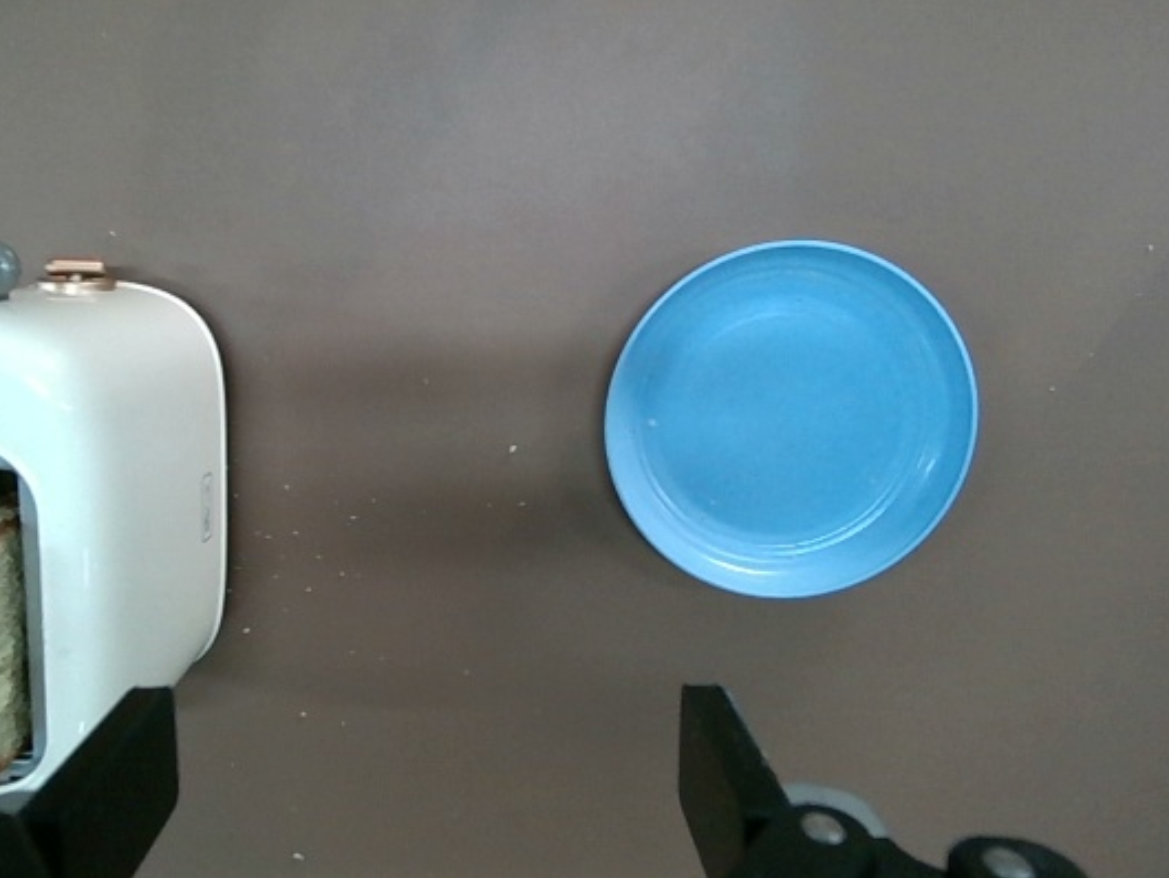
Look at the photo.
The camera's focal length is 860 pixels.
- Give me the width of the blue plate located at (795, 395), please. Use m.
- 0.198 meters.
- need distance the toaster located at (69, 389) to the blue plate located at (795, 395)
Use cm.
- 36.6 centimeters.
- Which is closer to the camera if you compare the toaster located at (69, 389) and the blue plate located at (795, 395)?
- The toaster.
